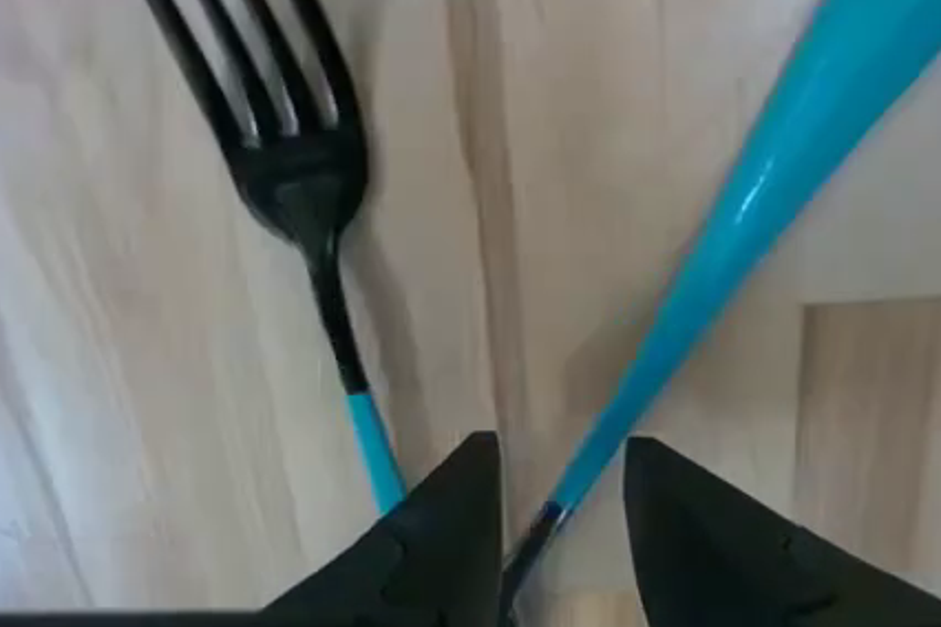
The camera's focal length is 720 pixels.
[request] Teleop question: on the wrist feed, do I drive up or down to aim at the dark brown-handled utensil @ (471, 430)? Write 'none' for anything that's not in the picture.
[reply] none
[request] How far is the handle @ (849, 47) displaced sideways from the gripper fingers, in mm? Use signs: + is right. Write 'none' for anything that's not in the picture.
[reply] 38
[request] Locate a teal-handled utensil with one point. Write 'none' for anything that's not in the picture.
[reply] (794, 146)
